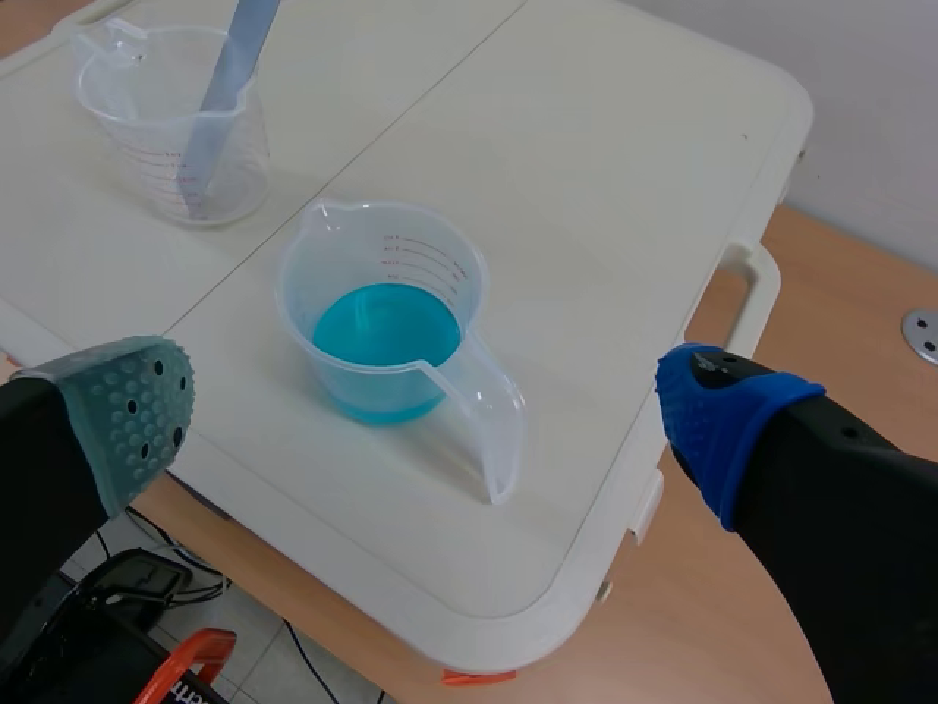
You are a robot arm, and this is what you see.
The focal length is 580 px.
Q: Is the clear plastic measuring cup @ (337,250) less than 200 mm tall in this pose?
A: Yes.
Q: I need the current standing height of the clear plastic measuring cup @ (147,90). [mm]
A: About 94 mm.
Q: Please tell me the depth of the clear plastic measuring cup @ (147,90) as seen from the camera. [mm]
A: About 341 mm.
